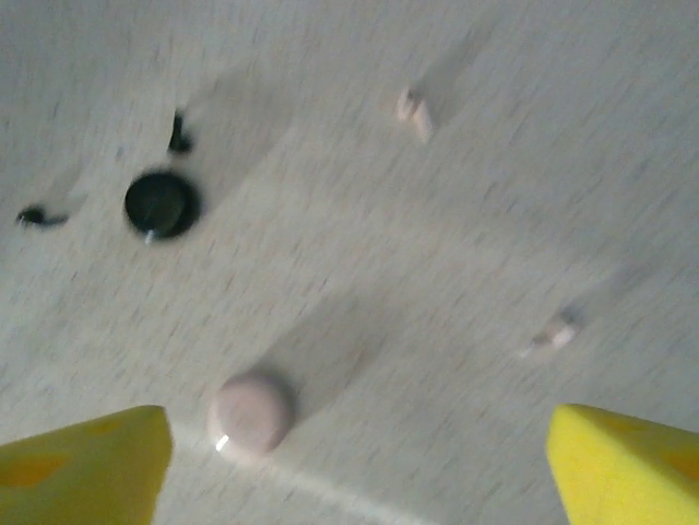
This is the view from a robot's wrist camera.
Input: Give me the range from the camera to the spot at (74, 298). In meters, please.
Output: 0.295 m.
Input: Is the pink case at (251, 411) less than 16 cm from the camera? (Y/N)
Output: N.
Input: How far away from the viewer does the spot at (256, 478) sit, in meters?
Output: 0.264 m.
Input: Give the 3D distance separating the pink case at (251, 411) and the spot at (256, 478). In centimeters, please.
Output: 4.1 cm.
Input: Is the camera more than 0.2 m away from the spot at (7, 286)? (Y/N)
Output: Y.
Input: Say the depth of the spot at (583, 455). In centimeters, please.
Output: 7.9 cm.
